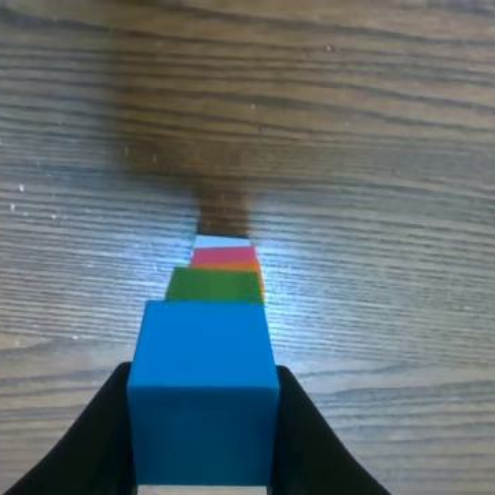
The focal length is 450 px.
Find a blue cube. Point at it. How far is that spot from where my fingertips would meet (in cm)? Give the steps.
Where the fingertips would meet: at (204, 386), depth ≈ 9.8 cm
Blue cube: at (204, 378), depth ≈ 7.9 cm
Forward = object depth - fingertip depth = 7.9 - 9.8 = -1.9 cm
Right of the fingertips ≈ 0.0 cm
Down from the fingertips ≈ -0.7 cm
Straight-line distance = √(forward² + right² + down²) = √((-1.9)² + 0.0² + (-0.7)²) = 2.0 cm
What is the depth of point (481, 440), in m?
0.240
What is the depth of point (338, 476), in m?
0.062
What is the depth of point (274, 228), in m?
0.211
